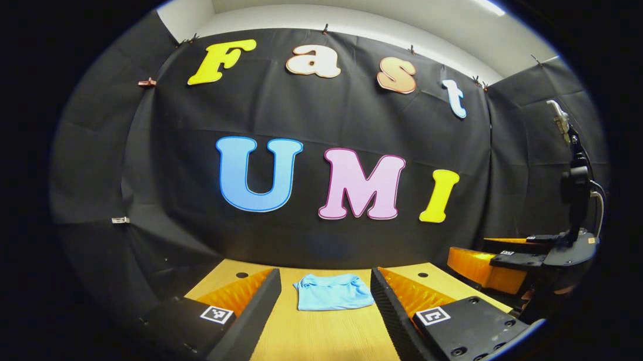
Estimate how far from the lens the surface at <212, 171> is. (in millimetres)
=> Its depth is about 663 millimetres.
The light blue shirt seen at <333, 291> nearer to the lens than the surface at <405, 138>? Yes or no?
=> yes
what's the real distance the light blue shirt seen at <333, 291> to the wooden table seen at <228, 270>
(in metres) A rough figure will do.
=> 0.48 metres or so.
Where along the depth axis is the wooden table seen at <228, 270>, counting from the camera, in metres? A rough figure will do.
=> Around 0.70 metres.
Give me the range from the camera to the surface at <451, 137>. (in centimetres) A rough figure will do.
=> 79 centimetres, roughly.
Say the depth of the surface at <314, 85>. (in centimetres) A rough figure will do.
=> Maybe 71 centimetres.
